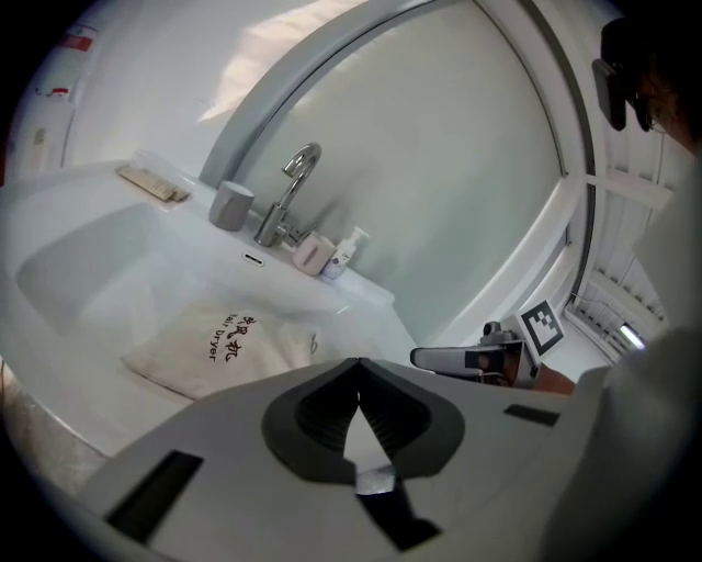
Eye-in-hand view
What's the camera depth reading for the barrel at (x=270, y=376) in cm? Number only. Barrel not visible.
